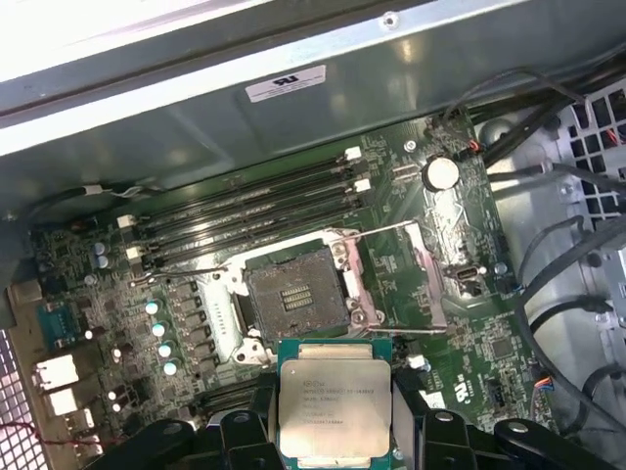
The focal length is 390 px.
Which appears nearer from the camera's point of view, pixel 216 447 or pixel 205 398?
pixel 216 447

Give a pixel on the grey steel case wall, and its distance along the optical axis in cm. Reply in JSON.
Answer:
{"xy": [292, 128], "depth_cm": 20.7}

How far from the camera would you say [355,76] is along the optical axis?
157mm

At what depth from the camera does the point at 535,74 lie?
22.3 cm

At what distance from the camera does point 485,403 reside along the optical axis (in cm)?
25.9

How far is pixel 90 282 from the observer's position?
25.6 centimetres

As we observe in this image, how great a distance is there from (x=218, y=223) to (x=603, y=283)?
0.878 ft

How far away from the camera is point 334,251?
252 mm

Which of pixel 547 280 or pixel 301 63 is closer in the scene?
pixel 301 63

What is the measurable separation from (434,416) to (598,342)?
23.2 cm

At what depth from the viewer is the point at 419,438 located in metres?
0.110

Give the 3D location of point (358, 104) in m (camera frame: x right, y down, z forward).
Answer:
(0.024, -0.069, 0.196)

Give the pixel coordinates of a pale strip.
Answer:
[99, 38]

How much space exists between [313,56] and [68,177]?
0.140 metres

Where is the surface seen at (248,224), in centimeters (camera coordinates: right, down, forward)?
(-4.1, -1.1, 25.6)

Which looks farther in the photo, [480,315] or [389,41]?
[480,315]

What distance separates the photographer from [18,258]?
21.2cm

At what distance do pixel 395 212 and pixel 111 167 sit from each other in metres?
0.169

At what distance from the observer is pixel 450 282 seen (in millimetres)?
258
